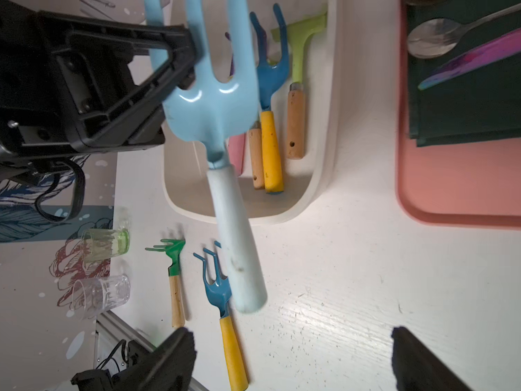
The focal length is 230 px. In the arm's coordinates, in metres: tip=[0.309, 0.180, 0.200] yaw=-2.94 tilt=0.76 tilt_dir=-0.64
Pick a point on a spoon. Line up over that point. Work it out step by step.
Spoon: pixel (434, 38)
Going straight down, the gripper lands at: (384, 267)
Gap right in the image ≈ 0.055 m
Gap up in the image ≈ 0.208 m
Image right, in the arm's axes = (cos(yaw), sin(yaw)) = (cos(-2.94), sin(-2.94)) = (-0.980, -0.200)
Image up, in the arm's axes = (-sin(yaw), cos(yaw)) = (0.200, -0.980)
Move = gap right * image right + gap up * image up = 0.055 * (-0.980, -0.200) + 0.208 * (0.200, -0.980) = (-0.012, -0.215) m
Goal = tip + move = (0.309, 0.180) + (-0.012, -0.215) = (0.297, -0.035) m
Length of the move = sqrt((-0.012)^2 + (-0.215)^2) = 0.215 m
Lined up to begin with (within 0.02 m)? 0.215 >= 0.02, so no
